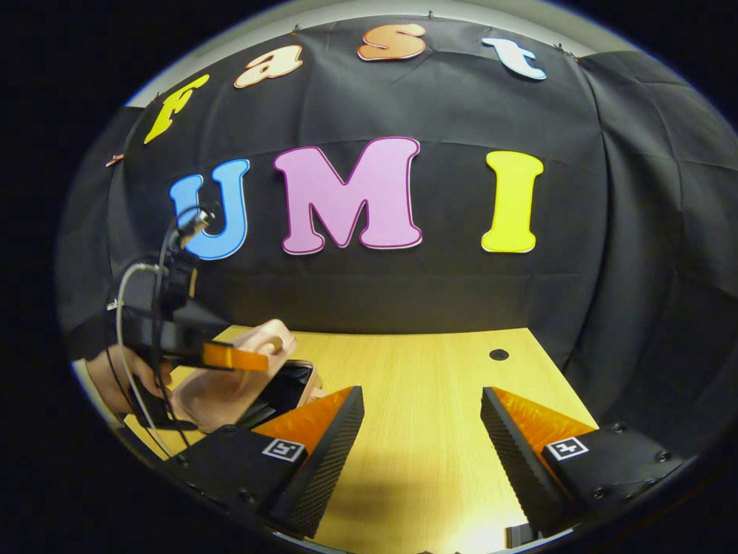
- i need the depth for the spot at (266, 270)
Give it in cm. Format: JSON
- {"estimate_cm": 68.4}
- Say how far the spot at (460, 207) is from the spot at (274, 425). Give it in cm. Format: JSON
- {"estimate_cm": 59.9}
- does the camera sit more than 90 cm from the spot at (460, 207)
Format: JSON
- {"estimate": false}
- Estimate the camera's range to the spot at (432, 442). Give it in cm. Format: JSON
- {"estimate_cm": 35.5}
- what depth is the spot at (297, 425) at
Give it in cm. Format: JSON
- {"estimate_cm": 9.8}
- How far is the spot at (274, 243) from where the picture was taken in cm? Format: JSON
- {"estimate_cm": 64.3}
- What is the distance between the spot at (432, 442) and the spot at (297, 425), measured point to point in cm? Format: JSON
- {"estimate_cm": 39.9}
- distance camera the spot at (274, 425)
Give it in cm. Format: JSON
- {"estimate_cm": 9.6}
